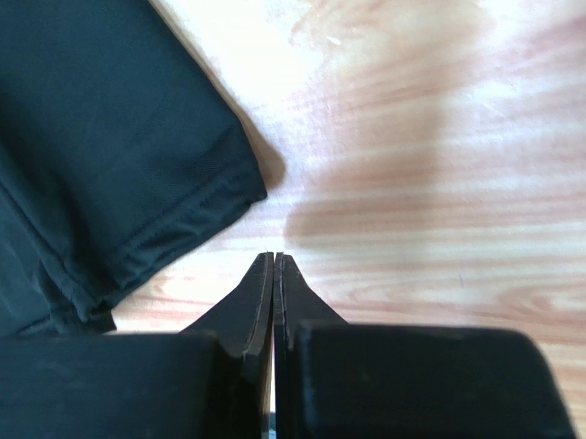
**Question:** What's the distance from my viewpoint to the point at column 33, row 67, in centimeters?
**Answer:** 16.1 centimeters.

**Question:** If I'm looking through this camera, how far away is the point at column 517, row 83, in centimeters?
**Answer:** 11.9 centimeters.

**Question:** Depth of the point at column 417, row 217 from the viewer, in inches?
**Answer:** 5.7 inches.

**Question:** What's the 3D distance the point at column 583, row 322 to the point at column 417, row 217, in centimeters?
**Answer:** 6.8 centimeters.

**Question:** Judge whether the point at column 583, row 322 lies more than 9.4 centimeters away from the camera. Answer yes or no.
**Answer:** Yes.

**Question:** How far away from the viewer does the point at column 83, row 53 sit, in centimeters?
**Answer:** 15.1 centimeters.

